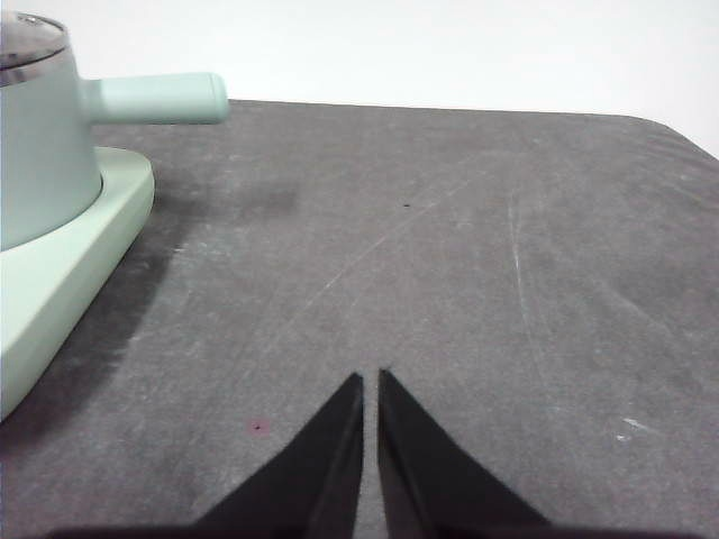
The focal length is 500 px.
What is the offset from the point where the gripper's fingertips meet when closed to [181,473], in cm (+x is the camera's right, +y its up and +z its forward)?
(-8.4, -6.2, 10.3)

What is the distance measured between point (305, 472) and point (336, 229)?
34.1 centimetres

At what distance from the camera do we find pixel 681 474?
24.2cm

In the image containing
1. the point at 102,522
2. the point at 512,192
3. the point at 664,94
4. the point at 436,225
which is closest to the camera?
the point at 102,522

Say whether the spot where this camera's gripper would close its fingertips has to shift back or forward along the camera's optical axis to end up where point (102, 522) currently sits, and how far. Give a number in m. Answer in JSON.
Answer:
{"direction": "forward", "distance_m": 0.083}

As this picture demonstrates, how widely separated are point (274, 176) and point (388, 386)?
1.334ft

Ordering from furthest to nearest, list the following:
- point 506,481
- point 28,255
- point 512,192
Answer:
point 512,192 > point 28,255 > point 506,481

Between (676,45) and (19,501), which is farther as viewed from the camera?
(676,45)

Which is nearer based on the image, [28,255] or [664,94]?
[28,255]

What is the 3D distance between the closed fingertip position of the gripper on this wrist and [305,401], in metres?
0.150

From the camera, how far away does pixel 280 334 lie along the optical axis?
306mm

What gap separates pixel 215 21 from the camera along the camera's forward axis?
0.628 meters

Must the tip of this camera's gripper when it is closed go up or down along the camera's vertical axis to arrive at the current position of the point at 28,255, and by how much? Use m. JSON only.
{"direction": "up", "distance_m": 0.036}

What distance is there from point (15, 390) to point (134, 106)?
17.2 centimetres

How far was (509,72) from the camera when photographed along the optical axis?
667 mm

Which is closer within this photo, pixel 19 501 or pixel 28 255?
pixel 19 501

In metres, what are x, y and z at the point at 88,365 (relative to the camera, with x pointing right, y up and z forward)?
(-0.151, -0.053, 0.275)

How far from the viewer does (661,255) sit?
16.18 inches

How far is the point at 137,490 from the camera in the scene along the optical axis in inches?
8.61

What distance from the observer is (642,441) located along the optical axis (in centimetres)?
25.7

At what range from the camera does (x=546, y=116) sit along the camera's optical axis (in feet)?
2.317

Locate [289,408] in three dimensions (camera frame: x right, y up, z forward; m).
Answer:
(-0.041, -0.072, 0.260)

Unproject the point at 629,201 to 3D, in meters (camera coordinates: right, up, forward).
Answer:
(0.252, 0.064, 0.492)

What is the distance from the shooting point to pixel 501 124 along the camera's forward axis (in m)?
0.665

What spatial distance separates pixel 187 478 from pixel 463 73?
0.599 metres

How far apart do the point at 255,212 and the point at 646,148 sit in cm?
48.4

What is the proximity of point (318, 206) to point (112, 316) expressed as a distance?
0.195m
